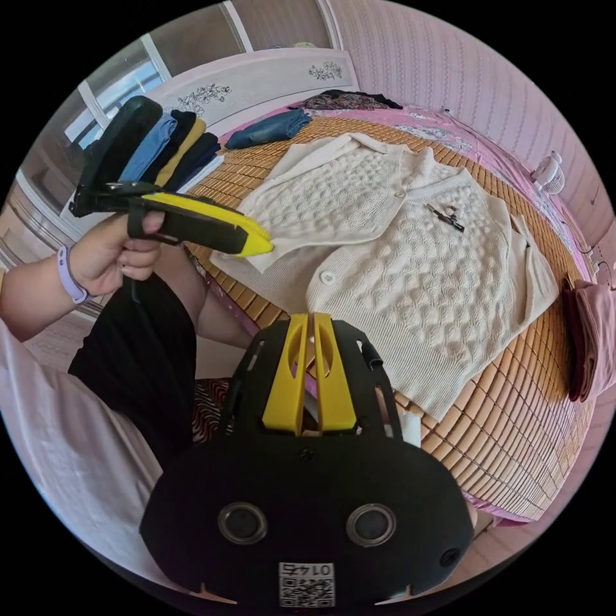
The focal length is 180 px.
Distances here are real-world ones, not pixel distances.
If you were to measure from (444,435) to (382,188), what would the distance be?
39.1 cm

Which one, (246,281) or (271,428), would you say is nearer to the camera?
(271,428)

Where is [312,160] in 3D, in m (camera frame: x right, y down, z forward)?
(0.007, -0.327, 0.301)

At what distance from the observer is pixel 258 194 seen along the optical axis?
30.5 centimetres

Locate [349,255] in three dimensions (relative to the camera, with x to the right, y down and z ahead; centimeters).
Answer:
(5.2, -7.6, 22.4)

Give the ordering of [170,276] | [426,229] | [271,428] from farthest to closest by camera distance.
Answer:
[170,276] > [426,229] > [271,428]

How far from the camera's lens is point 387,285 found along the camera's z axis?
20.6 centimetres

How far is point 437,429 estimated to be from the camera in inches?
5.96

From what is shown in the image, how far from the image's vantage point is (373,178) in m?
0.284

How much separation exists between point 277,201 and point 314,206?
0.074 meters

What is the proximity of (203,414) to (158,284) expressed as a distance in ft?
0.840

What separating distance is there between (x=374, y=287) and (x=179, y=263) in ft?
1.247

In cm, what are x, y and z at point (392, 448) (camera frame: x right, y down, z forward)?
(2.6, 4.2, 4.4)

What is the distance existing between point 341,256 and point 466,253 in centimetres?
20.1

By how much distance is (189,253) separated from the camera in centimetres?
31.9

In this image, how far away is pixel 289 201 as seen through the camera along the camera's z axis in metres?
0.283

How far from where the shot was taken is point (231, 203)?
32.7 cm

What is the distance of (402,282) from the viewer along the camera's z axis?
20.5 cm

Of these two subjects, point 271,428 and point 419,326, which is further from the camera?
point 419,326

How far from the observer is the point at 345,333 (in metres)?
0.097

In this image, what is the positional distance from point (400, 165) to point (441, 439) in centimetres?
51.1

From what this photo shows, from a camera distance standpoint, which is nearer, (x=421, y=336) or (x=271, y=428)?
(x=271, y=428)

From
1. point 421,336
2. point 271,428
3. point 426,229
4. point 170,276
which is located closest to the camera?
point 271,428
